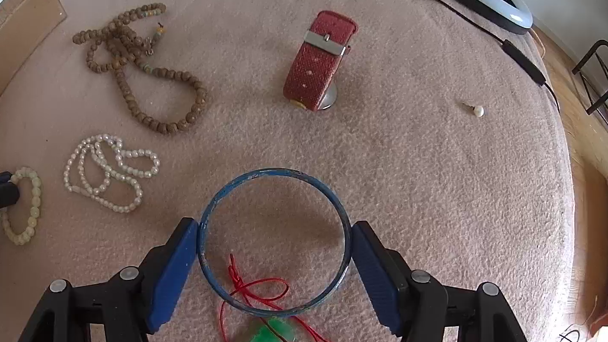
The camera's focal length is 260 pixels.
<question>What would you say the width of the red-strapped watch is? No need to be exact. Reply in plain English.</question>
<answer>My estimate is 19 millimeters.</answer>
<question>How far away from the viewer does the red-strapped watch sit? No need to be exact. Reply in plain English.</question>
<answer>Roughly 111 millimeters from the viewpoint.</answer>
